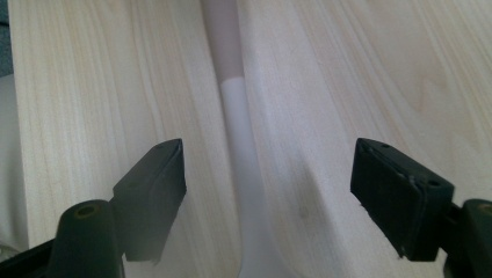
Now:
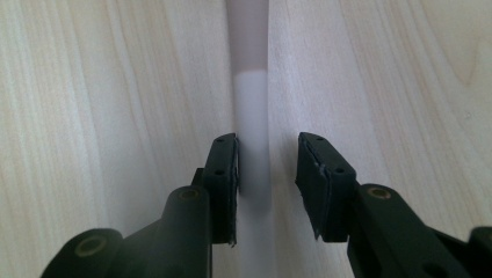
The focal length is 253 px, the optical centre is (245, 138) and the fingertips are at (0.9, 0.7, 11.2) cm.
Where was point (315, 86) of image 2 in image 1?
[300, 116]
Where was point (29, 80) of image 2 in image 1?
[78, 117]
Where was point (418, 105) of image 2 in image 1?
[383, 128]
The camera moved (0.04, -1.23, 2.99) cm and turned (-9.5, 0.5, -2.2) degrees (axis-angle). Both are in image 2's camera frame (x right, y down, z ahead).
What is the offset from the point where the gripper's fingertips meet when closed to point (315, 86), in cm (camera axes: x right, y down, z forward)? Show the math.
Same point in image 1: (300, 116)
Lens distortion: small
Without the rotation = (300, 116) rotated by (9.5, -0.5, 2.2) degrees = (301, 75)
Parallax in x = 301 - 315 = -14 px
Pixels from centre = 301 - 245 = 56 px
Depth = (focal length × move right - pixels from centre × move ahead) / parallax = (253 × 0.04 - 56 × 2.99) / (-14) = (10.12 - 167.44) / (-14) = -157.32 / (-14) = 11.2 cm
Right of the camera = (x - centre x) × depth / focal length = (315 - 245) × 11.2 / 253 = 3.1 cm
Down from the camera = (y - centre y) × depth / focal length = (86 - 138) × 11.2 / 253 = -2.3 cm
Offset = (right, down, depth) - fingertips = (3.1, -2.3, 11.2) - (0.9, 0.7, 11.2) = (2.2, -3.0, 0.0) cm
If I closed now, would that point be between the fingertips? no
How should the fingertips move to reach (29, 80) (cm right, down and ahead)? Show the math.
Same point in image 1: (78, 117)
Lens distortion: small
Without the rotation = (78, 117) rotated by (9.5, -0.5, 2.2) degrees = (71, 67)
Parallax in x = 71 - 29 = 42 px
Pixels from centre = 71 - 245 = -174 px
Depth = (focal length × move right - pixels from centre × move ahead) / parallax = (253 × 0.04 - (-174) × 2.99) / 42 = (10.12 - (-520.26)) / 42 = 530.38 / 42 = 12.6 cm
Right of the camera = (x - centre x) × depth / focal length = (29 - 245) × 12.6 / 253 = -10.8 cm
Down from the camera = (y - centre y) × depth / focal length = (80 - 138) × 12.6 / 253 = -2.9 cm
Offset = (right, down, depth) - fingertips = (-10.8, -2.9, 12.6) - (0.9, 0.7, 11.2) = (-11.7, -3.6, 1.4) cm
If I closed now, would that point be between the fingertips? no
